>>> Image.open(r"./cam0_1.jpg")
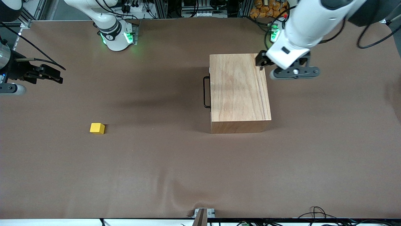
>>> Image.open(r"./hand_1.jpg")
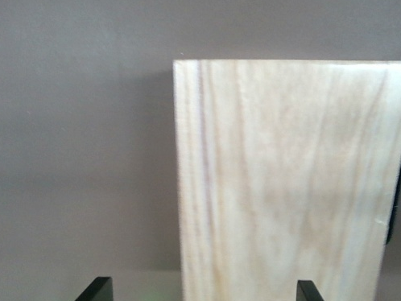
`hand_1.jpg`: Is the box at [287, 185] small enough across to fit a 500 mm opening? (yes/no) yes
